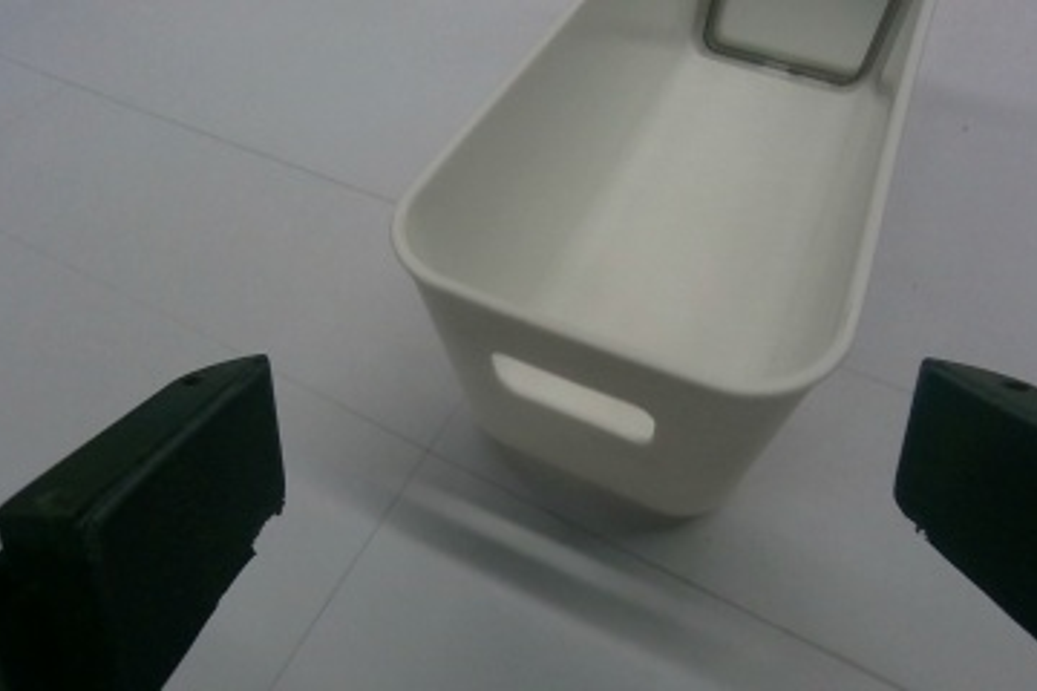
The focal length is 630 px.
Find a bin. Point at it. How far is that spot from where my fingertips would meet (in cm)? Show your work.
Where the fingertips would meet: at (578, 381), depth ~ 11.2 cm
Bin: at (669, 246), depth ~ 25.2 cm
Ahead = object depth - fingertip depth = 25.2 - 11.2 = 14.0 cm
Right of the fingertips ~ 4.8 cm
Down from the fingertips ~ -4.6 cm
Total distance = sqrt(ahead**2 + right**2 + down**2) = sqrt(14.0**2 + 4.8**2 + (-4.6)**2) = 15.5 cm
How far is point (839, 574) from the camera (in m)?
0.184
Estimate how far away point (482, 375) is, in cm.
16.3
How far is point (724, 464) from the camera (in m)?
0.147
